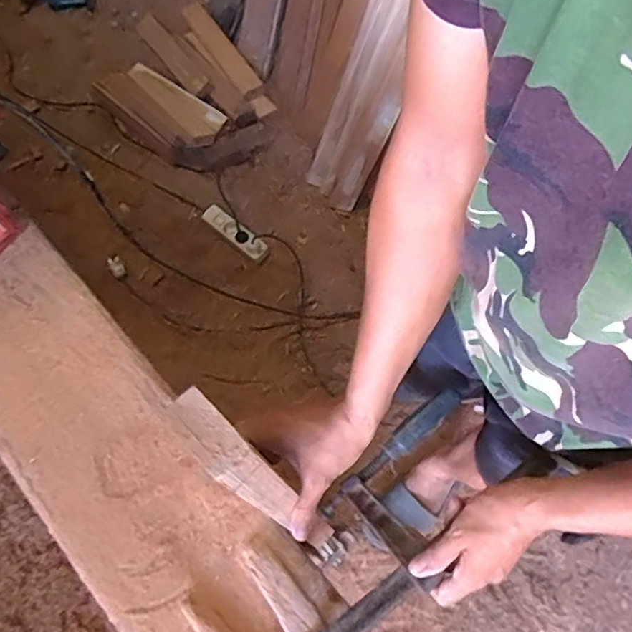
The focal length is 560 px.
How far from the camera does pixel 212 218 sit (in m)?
1.52

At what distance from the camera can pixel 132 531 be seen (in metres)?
0.62

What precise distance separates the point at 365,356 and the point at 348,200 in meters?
1.05

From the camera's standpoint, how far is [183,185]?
1670 mm

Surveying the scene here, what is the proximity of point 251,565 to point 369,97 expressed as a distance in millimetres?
1084

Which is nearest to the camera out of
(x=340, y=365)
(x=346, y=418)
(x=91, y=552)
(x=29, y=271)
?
(x=346, y=418)

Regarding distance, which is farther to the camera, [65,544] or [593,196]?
[65,544]

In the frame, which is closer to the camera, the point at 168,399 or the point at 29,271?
the point at 168,399

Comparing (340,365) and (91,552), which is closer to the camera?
(91,552)

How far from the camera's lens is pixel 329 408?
55.7 centimetres

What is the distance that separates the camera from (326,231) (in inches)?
59.46

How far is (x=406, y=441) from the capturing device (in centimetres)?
66.7

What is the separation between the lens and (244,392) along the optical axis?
139.0cm

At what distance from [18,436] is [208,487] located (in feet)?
0.79

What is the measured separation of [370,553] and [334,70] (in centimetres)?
117.9

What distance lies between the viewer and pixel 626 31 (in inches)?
7.94

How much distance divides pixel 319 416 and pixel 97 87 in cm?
147.3

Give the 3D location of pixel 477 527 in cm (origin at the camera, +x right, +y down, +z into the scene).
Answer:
(14.9, 19.5, 50.9)

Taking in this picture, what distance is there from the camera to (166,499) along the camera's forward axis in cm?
63.4

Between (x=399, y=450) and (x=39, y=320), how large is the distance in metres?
0.49

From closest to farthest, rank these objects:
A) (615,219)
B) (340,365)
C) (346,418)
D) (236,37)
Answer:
(615,219), (346,418), (340,365), (236,37)

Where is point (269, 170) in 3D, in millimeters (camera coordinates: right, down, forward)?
(-132, -411, 1571)

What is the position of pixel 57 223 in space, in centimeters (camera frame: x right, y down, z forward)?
(-68.1, -24.3, 147.7)
